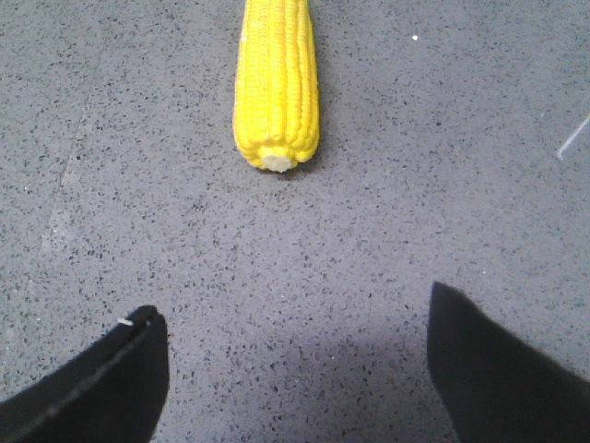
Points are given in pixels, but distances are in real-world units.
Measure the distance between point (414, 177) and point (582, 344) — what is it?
12.9cm

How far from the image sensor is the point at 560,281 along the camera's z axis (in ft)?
0.856

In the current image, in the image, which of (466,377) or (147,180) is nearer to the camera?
(466,377)

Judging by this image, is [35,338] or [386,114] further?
[386,114]

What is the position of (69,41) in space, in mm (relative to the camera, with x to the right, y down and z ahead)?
(-160, -121, 329)

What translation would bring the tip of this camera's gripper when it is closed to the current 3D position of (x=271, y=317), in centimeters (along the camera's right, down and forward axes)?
(-1.4, 2.6, 12.8)

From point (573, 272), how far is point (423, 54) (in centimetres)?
18.1

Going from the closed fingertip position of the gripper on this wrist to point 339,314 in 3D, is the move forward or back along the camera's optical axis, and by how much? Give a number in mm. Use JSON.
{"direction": "forward", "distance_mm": 131}

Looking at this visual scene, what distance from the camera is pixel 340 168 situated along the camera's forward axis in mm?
290

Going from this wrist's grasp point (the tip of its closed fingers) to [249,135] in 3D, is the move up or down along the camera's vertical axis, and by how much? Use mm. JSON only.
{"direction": "up", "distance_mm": 74}

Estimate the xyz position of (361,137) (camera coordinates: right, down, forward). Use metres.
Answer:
(0.046, -0.048, 0.302)

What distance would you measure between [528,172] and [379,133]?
0.098 m

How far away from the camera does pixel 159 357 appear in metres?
0.109

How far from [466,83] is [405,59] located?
1.84 inches

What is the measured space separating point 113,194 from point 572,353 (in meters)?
0.272

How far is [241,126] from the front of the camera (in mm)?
259

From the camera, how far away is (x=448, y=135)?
0.306m

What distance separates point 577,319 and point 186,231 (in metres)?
0.224

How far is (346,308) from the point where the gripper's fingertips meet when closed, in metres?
0.137

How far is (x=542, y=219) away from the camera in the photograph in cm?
27.9

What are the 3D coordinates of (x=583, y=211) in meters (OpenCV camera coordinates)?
(0.180, 0.001, 0.283)

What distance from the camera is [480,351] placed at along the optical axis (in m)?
0.090

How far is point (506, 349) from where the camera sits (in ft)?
0.282

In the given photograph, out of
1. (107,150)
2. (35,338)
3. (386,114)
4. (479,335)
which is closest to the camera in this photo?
(479,335)

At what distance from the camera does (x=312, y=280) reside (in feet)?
0.837

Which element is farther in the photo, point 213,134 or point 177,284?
point 213,134

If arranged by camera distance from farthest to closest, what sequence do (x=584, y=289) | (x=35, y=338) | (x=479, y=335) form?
(x=584, y=289)
(x=35, y=338)
(x=479, y=335)
